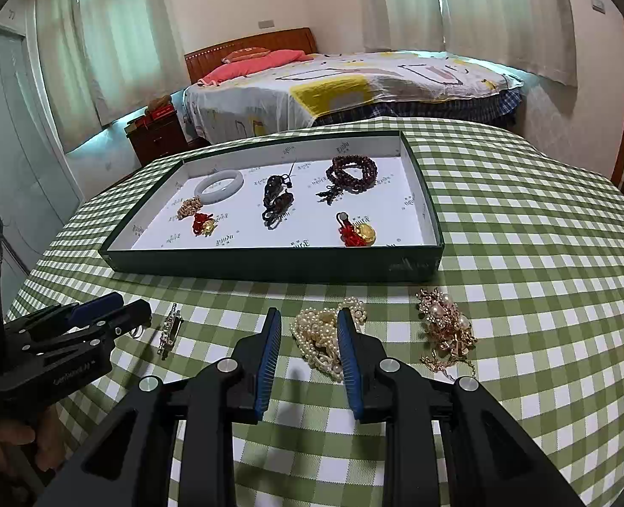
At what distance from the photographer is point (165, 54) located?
1508mm

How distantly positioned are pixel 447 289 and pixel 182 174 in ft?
1.268

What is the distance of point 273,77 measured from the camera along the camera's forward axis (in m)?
0.774

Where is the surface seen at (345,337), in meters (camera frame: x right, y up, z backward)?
(0.013, -0.033, -0.101)

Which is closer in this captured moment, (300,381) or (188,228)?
(300,381)

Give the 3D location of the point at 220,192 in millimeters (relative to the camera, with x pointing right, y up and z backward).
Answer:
(-110, 74, -298)

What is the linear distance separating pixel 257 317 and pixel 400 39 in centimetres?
205.9

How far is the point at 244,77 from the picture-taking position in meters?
1.528

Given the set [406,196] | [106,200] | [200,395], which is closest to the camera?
[200,395]

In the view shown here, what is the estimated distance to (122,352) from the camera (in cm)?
16.5

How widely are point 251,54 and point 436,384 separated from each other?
2.413 m

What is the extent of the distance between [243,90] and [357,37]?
72.87 inches

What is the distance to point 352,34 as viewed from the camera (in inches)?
68.39

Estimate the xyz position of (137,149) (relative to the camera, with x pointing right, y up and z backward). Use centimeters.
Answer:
(-141.3, 83.9, -165.5)

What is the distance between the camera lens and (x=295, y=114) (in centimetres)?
51.7

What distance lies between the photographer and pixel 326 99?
1.749 ft

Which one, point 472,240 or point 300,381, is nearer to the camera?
point 300,381

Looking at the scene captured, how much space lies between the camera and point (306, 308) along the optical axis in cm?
17.5

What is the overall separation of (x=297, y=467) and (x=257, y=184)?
0.967 feet

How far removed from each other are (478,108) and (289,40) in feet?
7.273

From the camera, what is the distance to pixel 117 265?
228mm

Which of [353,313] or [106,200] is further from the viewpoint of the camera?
[106,200]

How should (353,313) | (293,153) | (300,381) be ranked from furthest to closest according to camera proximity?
(293,153)
(353,313)
(300,381)
